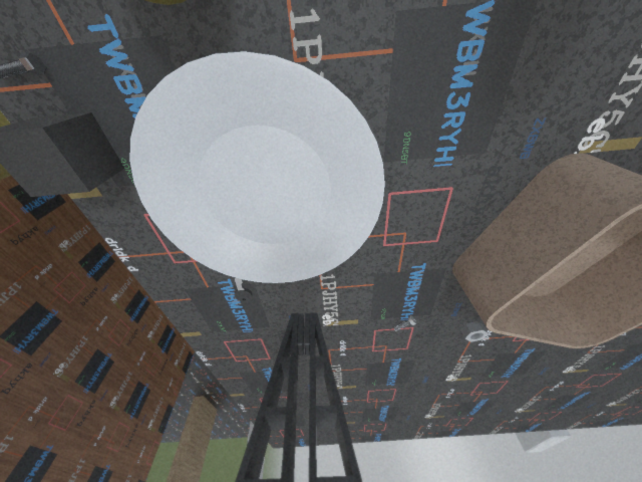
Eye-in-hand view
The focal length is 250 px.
For this image, is the camera closer to the key at pixel (242,291) or not, when compared with the nut at pixel (473,328)? Return a boolean.
true
Depth-wise, which is further back, the block at pixel (58,154) or the bolt at pixel (409,320)?
the bolt
What's the depth to the spot at pixel (340,285)? A rough figure will do.
~276mm
The spot at pixel (521,268) closer than the spot at pixel (428,322)? Return a boolean.
true
What's the depth to the plate at pixel (257,167)? A rough figure will do.
~183mm
